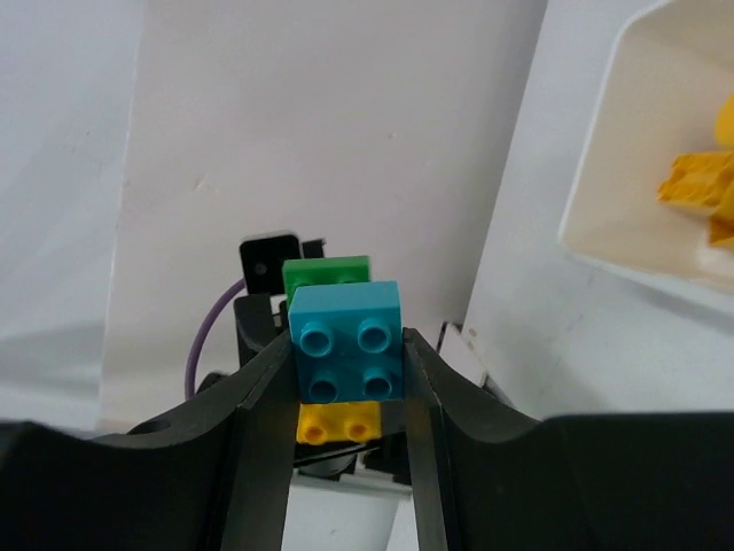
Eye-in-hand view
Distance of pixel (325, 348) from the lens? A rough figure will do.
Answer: 13 centimeters from the camera.
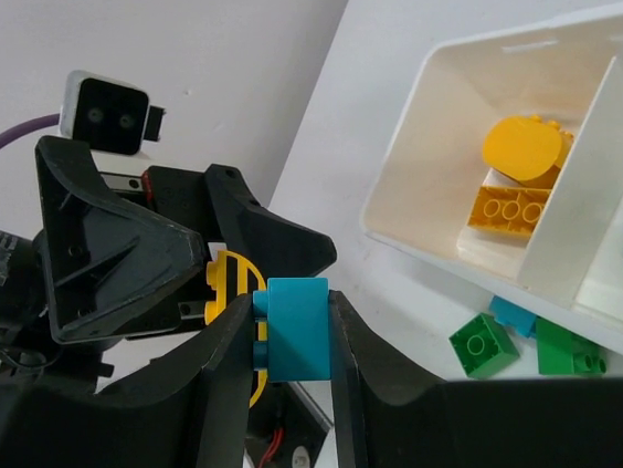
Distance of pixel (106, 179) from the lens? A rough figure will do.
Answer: 24 centimeters from the camera.
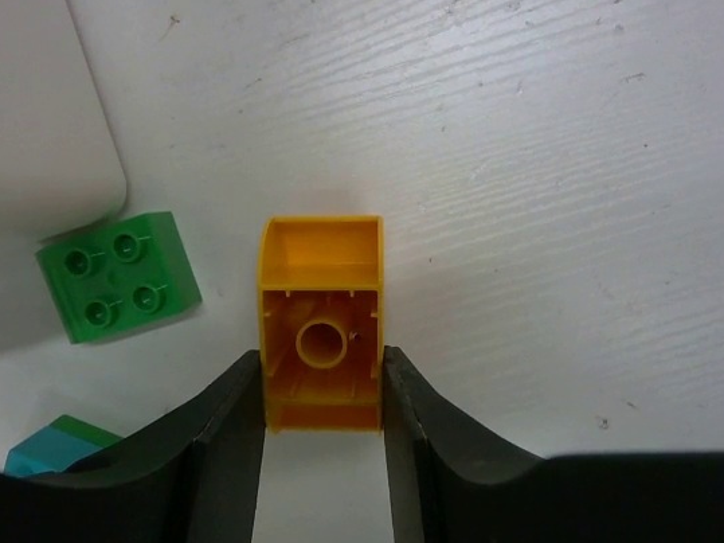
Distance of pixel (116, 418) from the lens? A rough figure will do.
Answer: 18 centimeters from the camera.
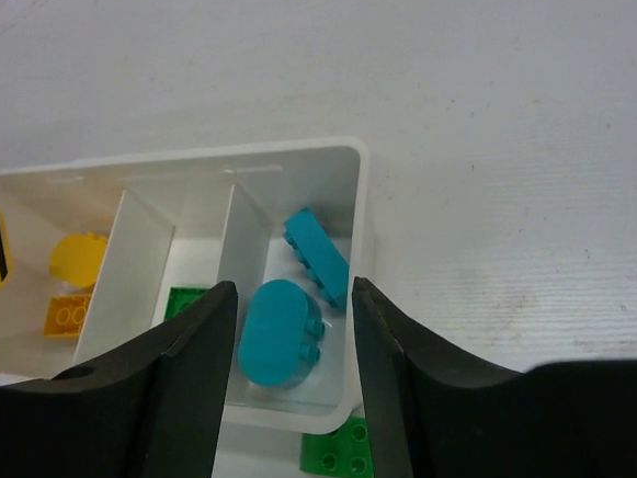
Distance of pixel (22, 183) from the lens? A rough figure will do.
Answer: 31 centimeters from the camera.
